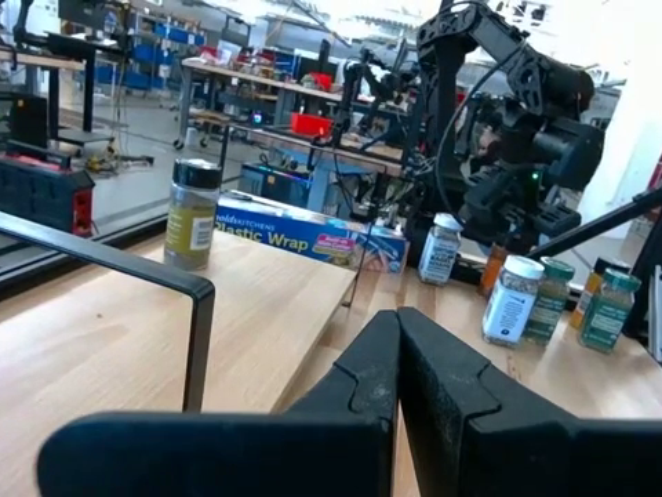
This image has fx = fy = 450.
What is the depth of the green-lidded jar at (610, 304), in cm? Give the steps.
True size ≈ 10.9 cm
Edges: (592, 347), (624, 274)
Apparent size = √((624 − 592)² + (347 − 274)²) = 80 px
Depth = focal length × true size ÷ apparent size = 450 × 10.9 ÷ 80 = 61.3 cm
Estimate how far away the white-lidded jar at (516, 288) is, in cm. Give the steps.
True size ≈ 11.2 cm
Edges: (495, 343), (528, 258)
Apparent size = √((528 − 495)² + (343 − 258)²) = 91 px
Depth = focal length × true size ÷ apparent size = 450 × 11.2 ÷ 91 = 55.4 cm
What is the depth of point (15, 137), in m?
2.727
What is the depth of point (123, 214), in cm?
258.6
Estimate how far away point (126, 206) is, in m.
2.713
